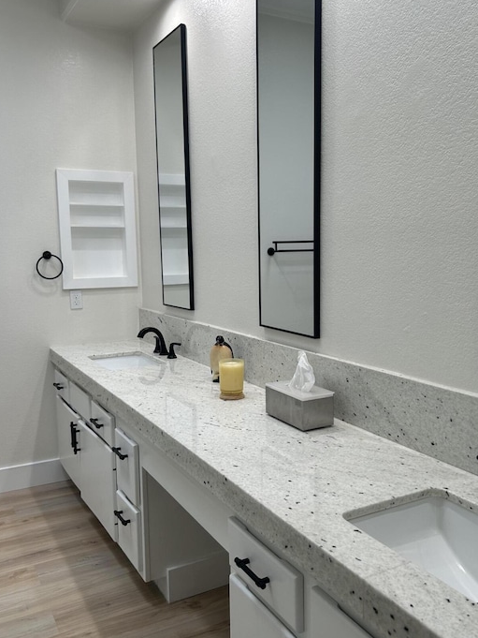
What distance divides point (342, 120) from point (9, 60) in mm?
2175

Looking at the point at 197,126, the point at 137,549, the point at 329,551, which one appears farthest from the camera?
the point at 197,126

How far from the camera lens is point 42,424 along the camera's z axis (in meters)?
3.40

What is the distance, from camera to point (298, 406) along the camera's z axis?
1.69m

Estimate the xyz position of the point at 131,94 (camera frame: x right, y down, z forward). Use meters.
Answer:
(-0.62, -1.29, 3.43)

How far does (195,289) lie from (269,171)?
858 millimetres

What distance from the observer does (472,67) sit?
1.30 metres

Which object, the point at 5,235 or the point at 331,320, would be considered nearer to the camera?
the point at 331,320

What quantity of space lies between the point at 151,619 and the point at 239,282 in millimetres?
1304

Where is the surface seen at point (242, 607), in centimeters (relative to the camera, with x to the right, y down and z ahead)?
(1, 64, 132)

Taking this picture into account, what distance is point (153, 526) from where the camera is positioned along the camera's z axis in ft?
7.15

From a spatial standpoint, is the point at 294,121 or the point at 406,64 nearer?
the point at 406,64

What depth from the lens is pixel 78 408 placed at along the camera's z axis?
2857mm

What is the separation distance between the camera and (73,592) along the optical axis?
237cm

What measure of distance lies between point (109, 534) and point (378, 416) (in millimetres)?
1514

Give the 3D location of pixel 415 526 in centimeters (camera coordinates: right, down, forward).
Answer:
(38, 44, 125)

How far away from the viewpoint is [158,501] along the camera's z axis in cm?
217

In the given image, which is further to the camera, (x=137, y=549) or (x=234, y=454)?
(x=137, y=549)

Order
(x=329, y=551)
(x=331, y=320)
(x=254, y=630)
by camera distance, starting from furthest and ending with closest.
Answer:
(x=331, y=320) → (x=254, y=630) → (x=329, y=551)

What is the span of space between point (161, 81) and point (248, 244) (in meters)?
1.20

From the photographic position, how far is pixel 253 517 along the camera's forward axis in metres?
1.24

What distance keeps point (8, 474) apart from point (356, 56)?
9.23ft

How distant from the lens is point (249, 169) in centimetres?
229
